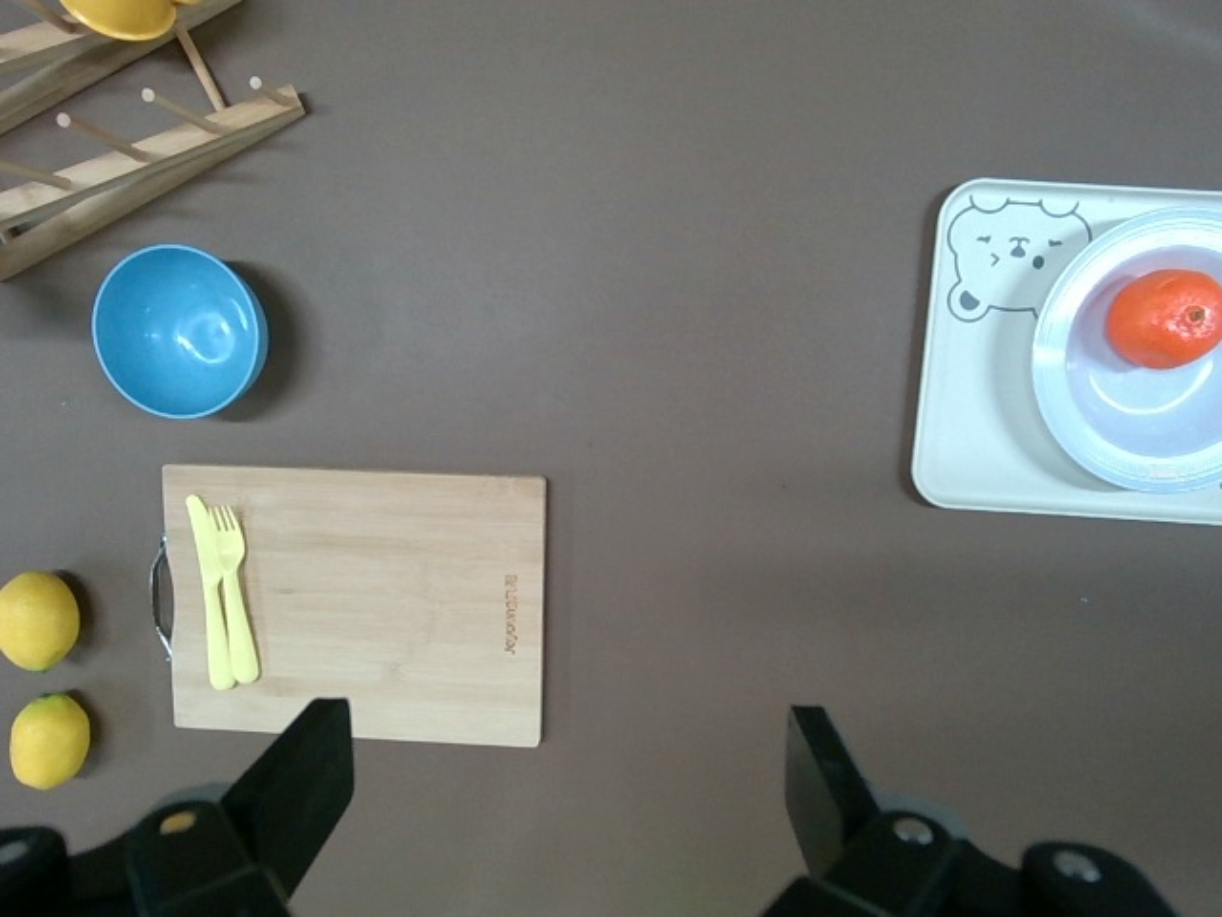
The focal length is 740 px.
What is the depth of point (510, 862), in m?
0.675
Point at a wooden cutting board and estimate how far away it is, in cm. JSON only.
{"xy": [392, 583], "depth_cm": 63.6}
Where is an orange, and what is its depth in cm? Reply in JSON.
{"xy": [1165, 319], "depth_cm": 54.4}
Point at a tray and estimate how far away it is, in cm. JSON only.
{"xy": [986, 453], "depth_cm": 61.5}
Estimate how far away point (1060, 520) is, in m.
0.623
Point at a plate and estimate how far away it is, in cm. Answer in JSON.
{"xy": [1142, 428], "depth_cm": 61.0}
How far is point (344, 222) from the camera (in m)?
0.614
